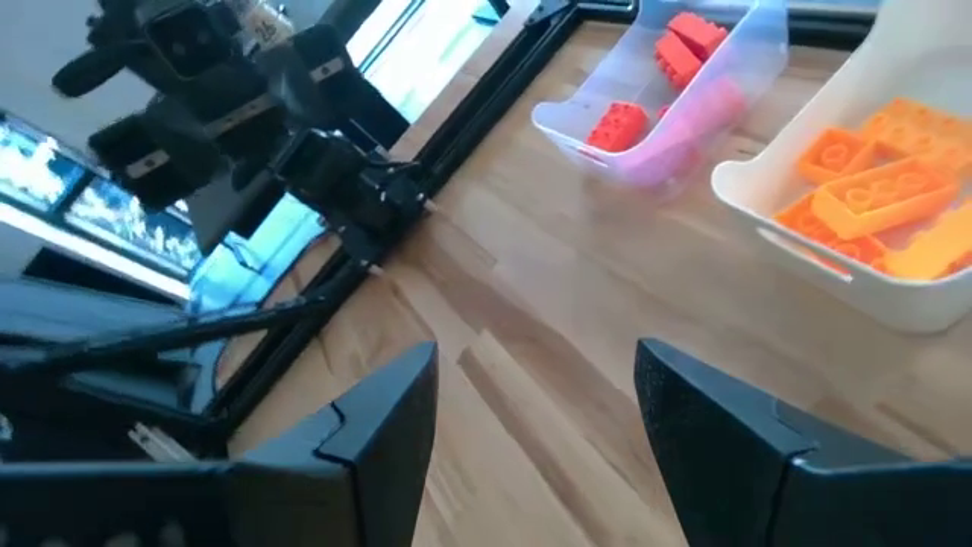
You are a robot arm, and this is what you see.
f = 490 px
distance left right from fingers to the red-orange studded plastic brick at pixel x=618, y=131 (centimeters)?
10.4 cm to the right
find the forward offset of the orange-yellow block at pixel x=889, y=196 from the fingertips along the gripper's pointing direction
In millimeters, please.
191 mm
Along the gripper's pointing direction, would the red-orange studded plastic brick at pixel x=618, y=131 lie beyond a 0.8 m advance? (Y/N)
N
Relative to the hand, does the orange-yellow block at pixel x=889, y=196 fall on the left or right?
right
